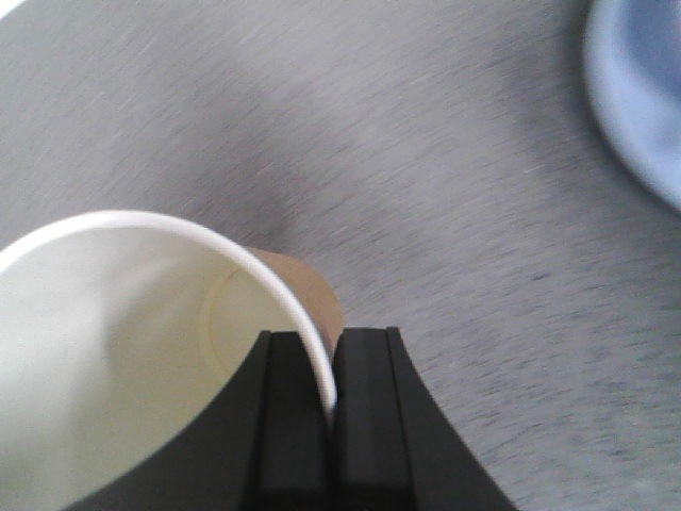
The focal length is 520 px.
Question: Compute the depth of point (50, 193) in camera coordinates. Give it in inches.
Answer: 15.0 inches

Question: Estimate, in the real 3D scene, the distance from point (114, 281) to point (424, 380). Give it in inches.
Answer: 8.2 inches

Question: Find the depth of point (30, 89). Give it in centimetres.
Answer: 40.8 centimetres

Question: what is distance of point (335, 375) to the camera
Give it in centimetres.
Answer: 9.7 centimetres

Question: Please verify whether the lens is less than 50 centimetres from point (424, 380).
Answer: yes

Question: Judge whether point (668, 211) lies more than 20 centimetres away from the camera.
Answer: yes

